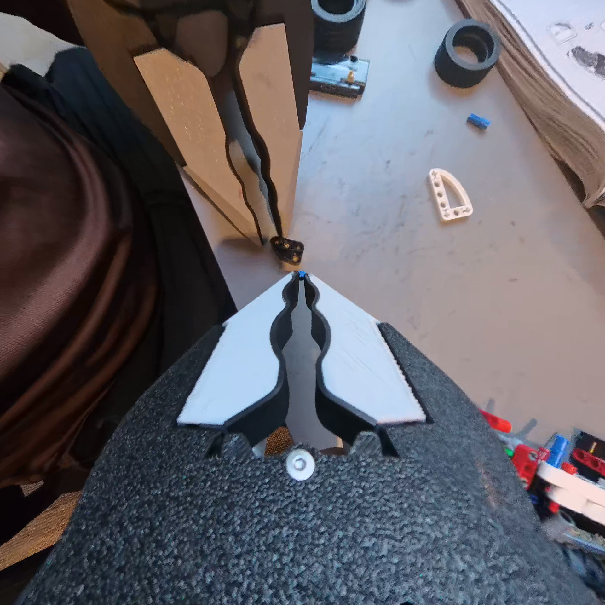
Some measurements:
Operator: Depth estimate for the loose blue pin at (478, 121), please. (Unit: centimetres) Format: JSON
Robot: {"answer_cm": 19}
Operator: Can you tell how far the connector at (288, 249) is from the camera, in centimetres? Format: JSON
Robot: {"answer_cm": 17}
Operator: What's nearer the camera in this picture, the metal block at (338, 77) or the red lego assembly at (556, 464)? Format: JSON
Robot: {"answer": "red lego assembly"}
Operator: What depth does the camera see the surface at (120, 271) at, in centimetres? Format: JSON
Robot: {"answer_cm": 21}
